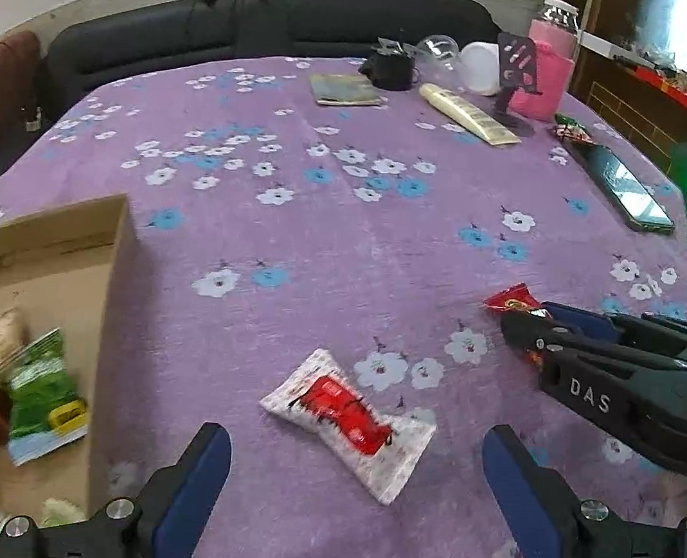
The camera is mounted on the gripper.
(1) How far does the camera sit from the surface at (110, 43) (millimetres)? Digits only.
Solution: 1062
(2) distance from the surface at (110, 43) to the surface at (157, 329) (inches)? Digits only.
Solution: 57.2
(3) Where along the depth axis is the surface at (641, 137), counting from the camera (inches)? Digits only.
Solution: 33.3
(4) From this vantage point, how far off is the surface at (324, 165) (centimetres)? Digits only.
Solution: 32.0
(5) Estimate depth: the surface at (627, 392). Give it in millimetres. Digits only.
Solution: 94
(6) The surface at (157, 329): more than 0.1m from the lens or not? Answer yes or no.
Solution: yes
